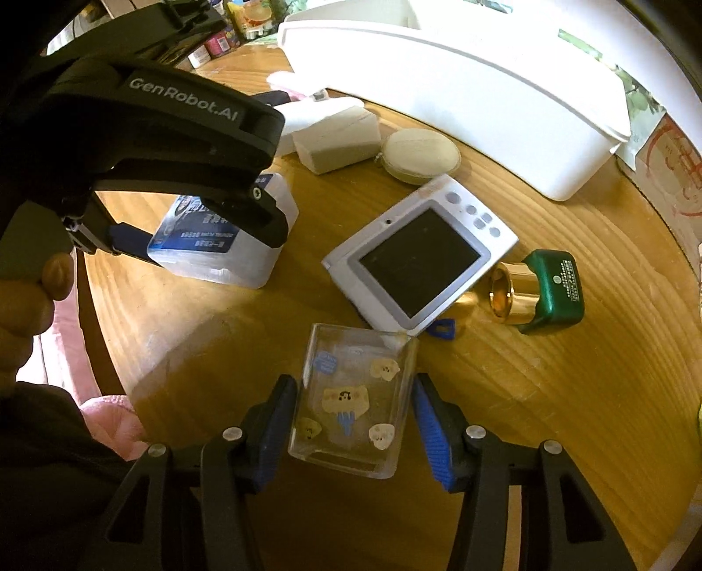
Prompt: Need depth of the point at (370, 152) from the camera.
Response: 0.159 meters

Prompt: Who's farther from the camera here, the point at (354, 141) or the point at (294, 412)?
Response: The point at (354, 141)

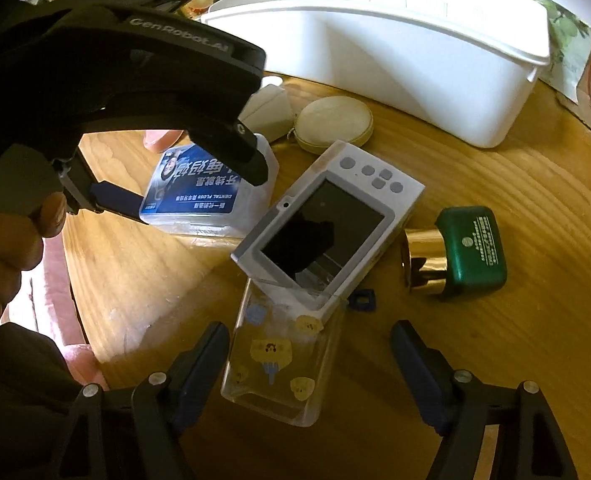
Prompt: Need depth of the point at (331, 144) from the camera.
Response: 0.147 meters

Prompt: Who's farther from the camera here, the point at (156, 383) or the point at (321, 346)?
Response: The point at (321, 346)

